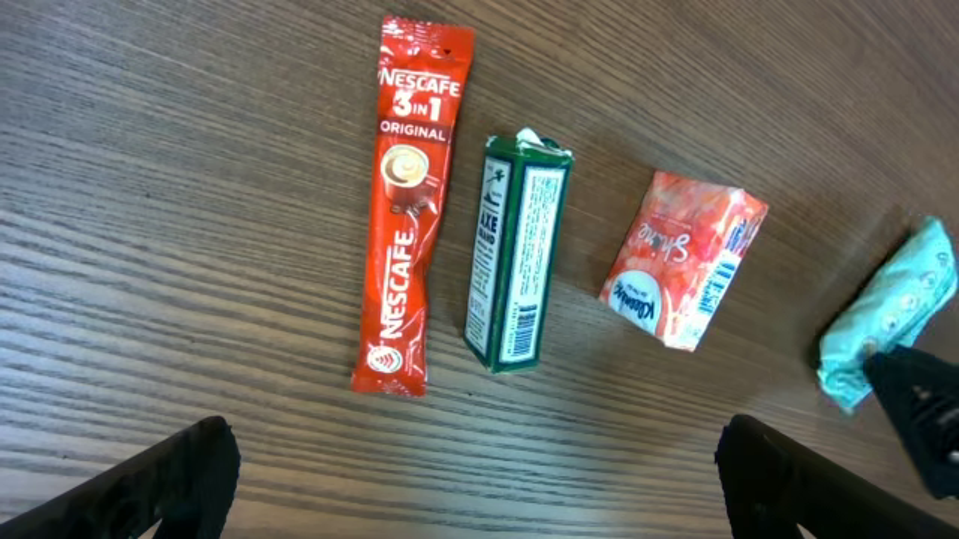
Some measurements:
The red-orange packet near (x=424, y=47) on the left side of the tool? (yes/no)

Yes.

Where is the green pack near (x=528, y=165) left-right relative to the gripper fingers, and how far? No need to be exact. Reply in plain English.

2 centimetres right to line up with the green pack near (x=528, y=165).

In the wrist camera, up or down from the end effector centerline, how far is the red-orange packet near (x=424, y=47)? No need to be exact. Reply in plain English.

Should be 7 centimetres up.

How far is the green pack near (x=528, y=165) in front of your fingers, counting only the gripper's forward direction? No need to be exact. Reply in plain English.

Close to 11 centimetres.

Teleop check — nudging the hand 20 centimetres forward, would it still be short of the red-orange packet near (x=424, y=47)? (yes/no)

No.

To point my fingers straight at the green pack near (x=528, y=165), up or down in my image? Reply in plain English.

It's up.

